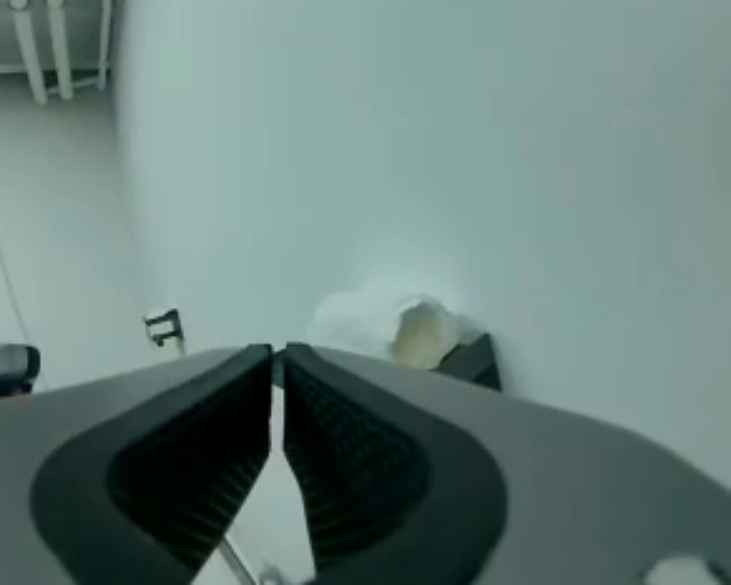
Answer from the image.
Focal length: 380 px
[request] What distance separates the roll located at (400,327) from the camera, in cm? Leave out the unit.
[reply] 24.7
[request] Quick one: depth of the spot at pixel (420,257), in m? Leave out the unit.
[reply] 0.291
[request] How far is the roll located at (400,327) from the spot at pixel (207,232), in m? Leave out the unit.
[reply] 0.584
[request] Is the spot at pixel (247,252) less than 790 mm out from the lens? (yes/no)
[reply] Yes.
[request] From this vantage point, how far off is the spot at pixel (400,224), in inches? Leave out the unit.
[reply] 11.7
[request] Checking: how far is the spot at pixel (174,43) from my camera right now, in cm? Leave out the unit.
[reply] 62.5
